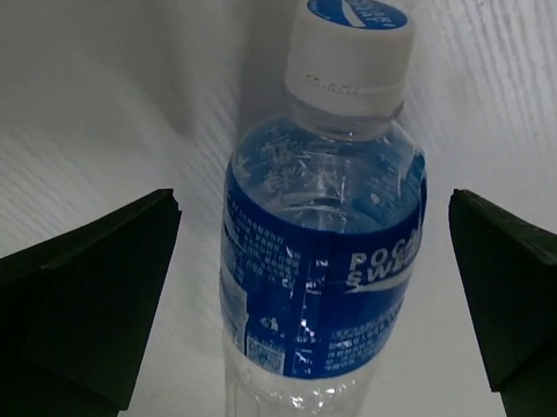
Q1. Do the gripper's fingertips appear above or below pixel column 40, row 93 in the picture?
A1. below

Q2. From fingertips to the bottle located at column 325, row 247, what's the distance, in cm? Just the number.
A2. 3.8

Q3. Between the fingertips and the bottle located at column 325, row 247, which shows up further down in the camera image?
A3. the bottle located at column 325, row 247

